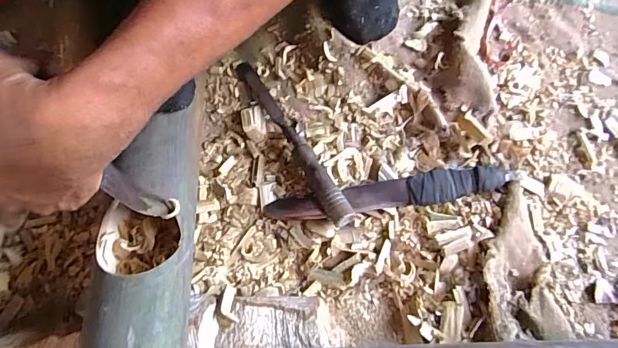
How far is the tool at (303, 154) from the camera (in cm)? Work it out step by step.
Edge pixels: (244, 61), (347, 226)
True size across the view ≈ 22.3 cm
Apparent size = sqrt((347 - 244)^2 + (226 - 61)^2) = 195 px
Focal length ≈ 420 px
Depth = focal length * true size / apparent size = 420 * 22.3 / 195 = 48.0 cm
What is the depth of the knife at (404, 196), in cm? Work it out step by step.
Edge pixels: (265, 216), (515, 174)
True size across the view ≈ 27.9 cm
Apparent size = sqrt((515 - 265)^2 + (216 - 174)^2) = 254 px
Depth = focal length * true size / apparent size = 420 * 27.9 / 254 = 46.1 cm
